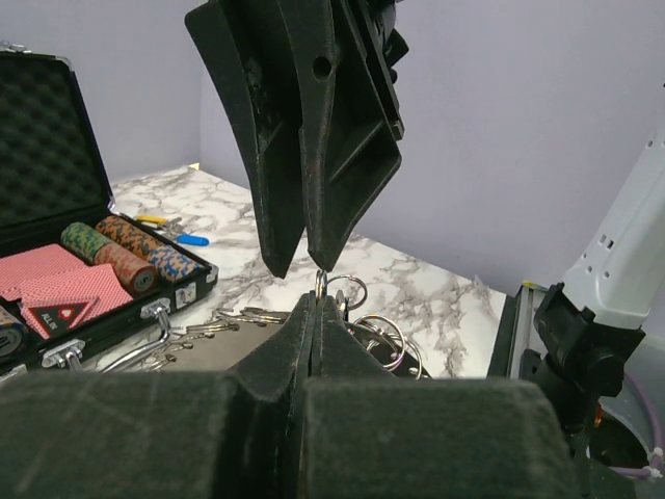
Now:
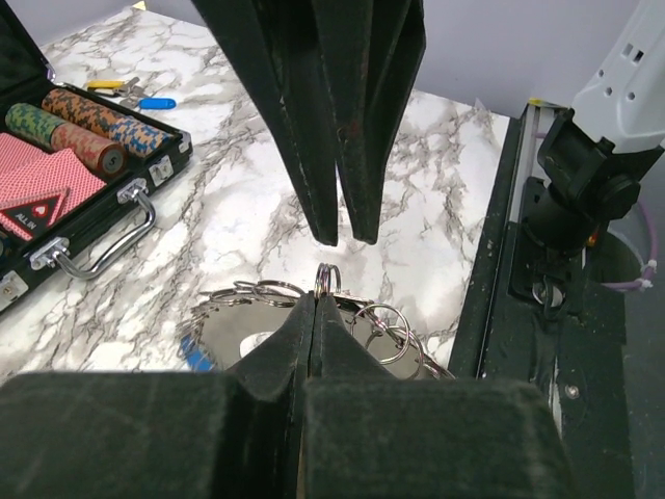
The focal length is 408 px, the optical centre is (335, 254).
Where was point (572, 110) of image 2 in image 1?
[562, 283]
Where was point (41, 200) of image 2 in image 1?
[69, 304]
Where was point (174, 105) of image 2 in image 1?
[207, 243]
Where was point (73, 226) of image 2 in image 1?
[92, 331]
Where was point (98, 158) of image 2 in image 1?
[132, 276]
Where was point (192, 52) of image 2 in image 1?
[231, 205]
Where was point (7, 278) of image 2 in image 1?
[15, 370]
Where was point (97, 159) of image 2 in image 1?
[131, 276]
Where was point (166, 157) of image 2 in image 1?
[193, 284]
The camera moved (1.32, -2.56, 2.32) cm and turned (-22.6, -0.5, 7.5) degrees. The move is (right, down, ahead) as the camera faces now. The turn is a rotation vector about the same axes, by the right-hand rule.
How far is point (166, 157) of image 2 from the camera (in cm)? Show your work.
In image 1: (193, 284)
Lens distortion: small
With the camera's turn undone = (193, 284) rotated by (22.6, 0.5, -7.5) degrees = (186, 138)
Parallax in x = 186 - 166 = 20 px
Pixels from centre = 186 - 335 = -149 px
Depth = (focal length * move right - pixels from centre * move ahead) / parallax = (408 * 1.32 - (-149) * 2.32) / 20 = (538.56 - (-345.68)) / 20 = 884.24 / 20 = 44.2 cm
